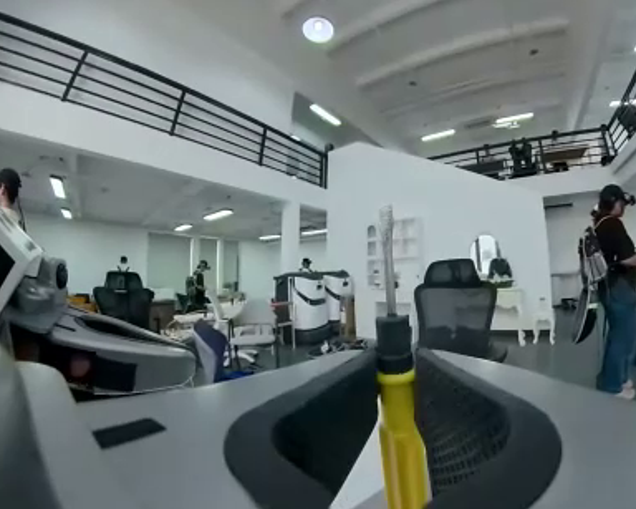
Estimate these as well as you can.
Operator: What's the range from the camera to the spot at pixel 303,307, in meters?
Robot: About 3.67 m.
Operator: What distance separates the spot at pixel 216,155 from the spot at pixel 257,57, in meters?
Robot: About 2.20 m.
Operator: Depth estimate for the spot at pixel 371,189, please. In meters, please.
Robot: About 4.17 m.
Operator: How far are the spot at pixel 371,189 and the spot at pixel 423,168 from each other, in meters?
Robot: About 0.98 m.
